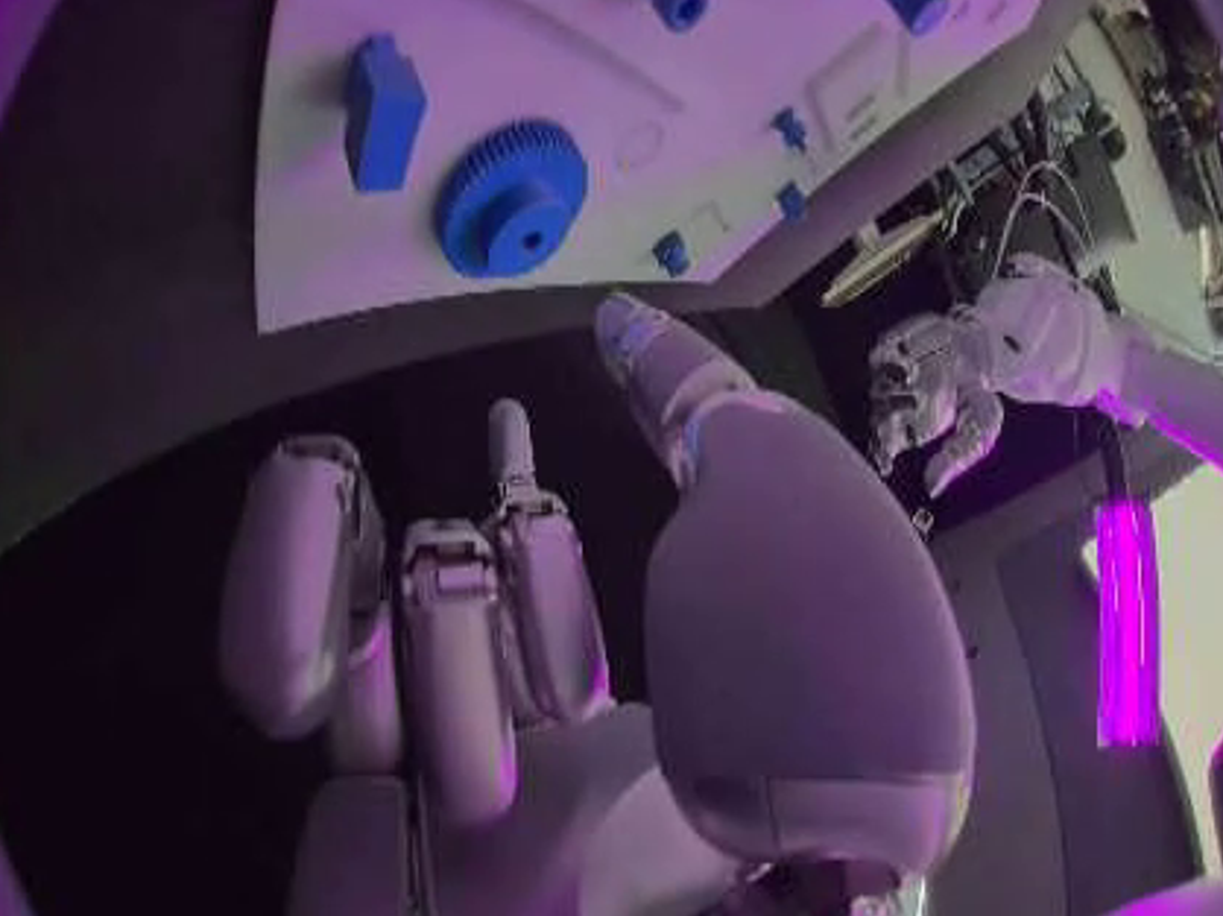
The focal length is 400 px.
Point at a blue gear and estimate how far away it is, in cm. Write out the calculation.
Location: (513, 197)
Edges: (451, 262), (573, 140)
Size in pixels = √((573 - 451)² + (262 - 140)²) = 173 px
Actual size ≈ 5.7 cm
Distance = focal length × actual size / size in pixels = 400 × 5.7 / 173 = 13.2 cm
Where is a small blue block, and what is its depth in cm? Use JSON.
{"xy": [381, 103], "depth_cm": 5.8}
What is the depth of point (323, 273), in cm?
11.5
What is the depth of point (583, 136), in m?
0.133
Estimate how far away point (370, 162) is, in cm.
6.7
